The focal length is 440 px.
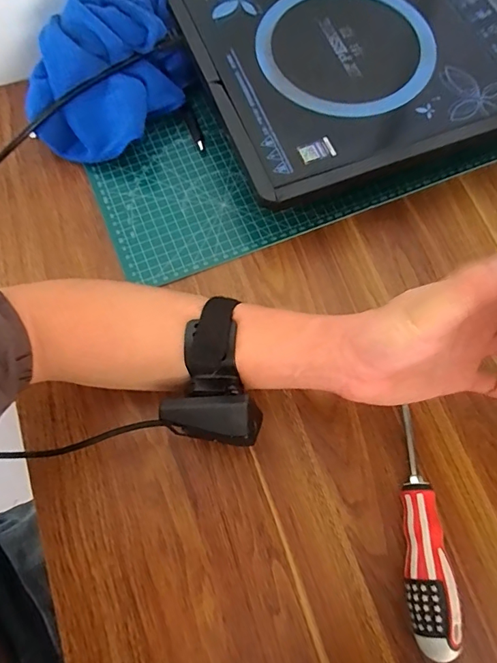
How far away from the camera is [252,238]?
43.4 cm

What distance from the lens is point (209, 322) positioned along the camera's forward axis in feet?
1.020

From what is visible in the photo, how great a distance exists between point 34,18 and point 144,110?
14.4cm

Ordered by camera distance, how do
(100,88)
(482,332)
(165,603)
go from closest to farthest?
(482,332) < (165,603) < (100,88)

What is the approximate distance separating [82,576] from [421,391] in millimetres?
286

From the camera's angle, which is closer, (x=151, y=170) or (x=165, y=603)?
(x=165, y=603)

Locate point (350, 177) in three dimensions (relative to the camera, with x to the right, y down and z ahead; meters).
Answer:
(0.089, -0.130, 0.384)

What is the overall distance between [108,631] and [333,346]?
264 millimetres

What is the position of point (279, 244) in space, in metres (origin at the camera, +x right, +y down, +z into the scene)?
(0.032, -0.082, 0.432)

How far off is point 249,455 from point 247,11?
1.400ft

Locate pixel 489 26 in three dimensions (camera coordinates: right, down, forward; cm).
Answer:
(24.0, -30.0, 44.4)

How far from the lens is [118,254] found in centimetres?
43.3

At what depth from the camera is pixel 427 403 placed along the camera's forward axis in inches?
14.55

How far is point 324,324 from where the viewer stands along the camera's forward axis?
290mm

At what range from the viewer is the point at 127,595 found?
0.326m

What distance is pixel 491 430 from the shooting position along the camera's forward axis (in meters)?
0.361

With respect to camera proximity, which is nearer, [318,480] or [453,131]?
[318,480]

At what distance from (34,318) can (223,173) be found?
243mm

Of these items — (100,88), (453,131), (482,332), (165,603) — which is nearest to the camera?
(482,332)

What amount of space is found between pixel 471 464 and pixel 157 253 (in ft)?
1.101

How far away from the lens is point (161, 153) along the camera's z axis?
0.473 m

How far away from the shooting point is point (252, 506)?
0.345 meters

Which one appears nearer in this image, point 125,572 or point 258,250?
point 125,572
